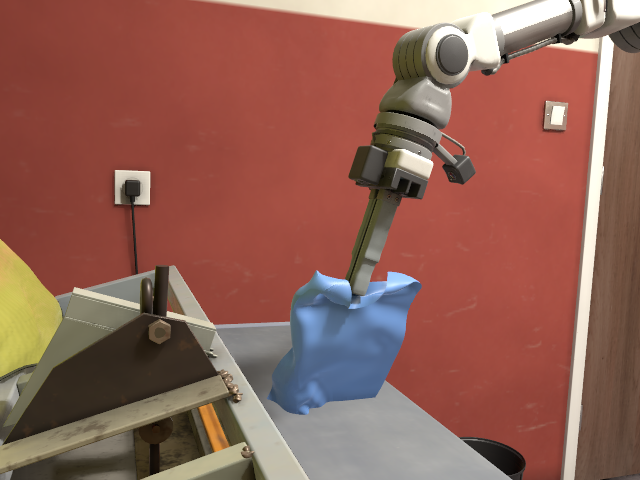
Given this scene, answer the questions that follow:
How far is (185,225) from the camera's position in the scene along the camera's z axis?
1.54 meters

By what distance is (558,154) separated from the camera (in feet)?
6.20

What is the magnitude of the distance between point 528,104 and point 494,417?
0.99 metres

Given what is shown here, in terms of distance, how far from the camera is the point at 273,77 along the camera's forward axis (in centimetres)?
156.9

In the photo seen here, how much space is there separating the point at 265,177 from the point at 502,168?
0.74 m

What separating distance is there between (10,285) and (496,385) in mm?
1598

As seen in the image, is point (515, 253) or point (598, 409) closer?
point (515, 253)

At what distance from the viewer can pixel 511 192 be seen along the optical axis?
6.065 feet

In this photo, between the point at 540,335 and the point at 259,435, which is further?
the point at 540,335

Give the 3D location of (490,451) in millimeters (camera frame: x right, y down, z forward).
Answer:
(505, 627, 1778)

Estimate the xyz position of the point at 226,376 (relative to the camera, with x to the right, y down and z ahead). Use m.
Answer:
(-0.071, 0.103, 0.453)

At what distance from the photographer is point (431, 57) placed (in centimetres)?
58.3

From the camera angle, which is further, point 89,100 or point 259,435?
point 89,100

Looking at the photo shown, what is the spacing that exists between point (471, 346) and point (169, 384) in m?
1.55

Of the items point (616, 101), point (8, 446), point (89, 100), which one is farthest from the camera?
point (616, 101)

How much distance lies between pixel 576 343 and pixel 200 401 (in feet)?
6.02

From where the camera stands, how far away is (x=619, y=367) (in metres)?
2.08

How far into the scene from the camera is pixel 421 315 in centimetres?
179.5

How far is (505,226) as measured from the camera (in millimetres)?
1856

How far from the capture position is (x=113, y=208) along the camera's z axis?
1477mm

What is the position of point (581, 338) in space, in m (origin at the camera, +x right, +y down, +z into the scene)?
(0.865, 0.326, 1.986)

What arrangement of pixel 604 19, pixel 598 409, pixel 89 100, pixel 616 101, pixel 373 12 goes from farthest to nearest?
1. pixel 598 409
2. pixel 616 101
3. pixel 373 12
4. pixel 89 100
5. pixel 604 19

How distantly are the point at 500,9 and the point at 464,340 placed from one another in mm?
995
